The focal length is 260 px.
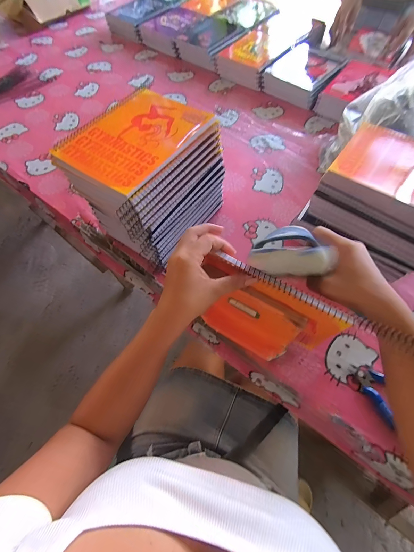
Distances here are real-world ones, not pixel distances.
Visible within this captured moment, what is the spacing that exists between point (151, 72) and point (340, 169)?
2.494 ft

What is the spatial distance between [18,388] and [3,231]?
93.5 cm

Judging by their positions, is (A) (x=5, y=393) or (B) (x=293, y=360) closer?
(B) (x=293, y=360)

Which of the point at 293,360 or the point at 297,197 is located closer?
the point at 293,360

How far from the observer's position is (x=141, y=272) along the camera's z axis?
19.00 inches

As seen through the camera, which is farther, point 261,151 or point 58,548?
point 261,151

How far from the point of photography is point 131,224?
0.338m

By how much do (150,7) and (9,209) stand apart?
127.4 cm

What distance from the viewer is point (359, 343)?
41.3 cm

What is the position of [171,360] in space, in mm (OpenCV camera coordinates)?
(-83, 197, 601)

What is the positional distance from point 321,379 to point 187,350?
0.314m

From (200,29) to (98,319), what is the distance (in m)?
1.300

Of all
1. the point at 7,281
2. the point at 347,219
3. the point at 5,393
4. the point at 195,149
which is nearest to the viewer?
the point at 195,149

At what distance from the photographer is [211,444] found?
1.507 feet

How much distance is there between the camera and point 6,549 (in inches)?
6.21

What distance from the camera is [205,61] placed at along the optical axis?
2.644 feet

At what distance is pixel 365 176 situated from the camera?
0.384m

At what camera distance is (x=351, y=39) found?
84.4 cm

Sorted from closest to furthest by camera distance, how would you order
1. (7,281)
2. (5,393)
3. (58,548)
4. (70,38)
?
(58,548) < (70,38) < (5,393) < (7,281)

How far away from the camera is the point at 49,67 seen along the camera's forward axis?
33.20 inches

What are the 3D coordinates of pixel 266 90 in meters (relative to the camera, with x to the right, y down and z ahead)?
(0.171, -0.537, 0.745)

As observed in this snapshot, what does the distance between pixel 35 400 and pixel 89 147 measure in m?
1.353

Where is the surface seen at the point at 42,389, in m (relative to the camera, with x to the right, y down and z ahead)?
(-0.811, 0.559, 1.269)
